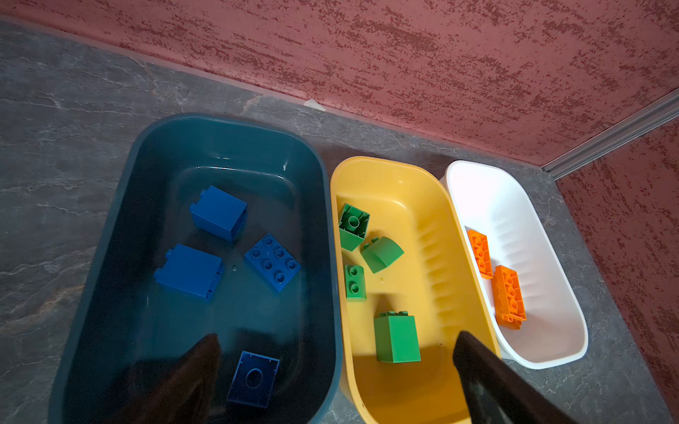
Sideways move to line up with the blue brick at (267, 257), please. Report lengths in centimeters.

Left 6.5 cm.

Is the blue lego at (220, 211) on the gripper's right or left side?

Left.

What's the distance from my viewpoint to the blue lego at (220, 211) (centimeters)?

~22.5 cm.

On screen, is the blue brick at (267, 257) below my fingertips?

No.

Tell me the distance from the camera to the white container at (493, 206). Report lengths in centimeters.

~40.6 cm.

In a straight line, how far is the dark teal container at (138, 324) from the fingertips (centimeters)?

~18.8 cm.

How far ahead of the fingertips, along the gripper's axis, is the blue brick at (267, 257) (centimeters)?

~12.9 cm.

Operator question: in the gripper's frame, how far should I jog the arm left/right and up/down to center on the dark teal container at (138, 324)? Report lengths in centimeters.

Left 15.7 cm, then down 7.4 cm.

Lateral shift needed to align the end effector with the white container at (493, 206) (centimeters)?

Right 27.2 cm.

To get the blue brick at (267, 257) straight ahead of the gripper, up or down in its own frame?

Down.

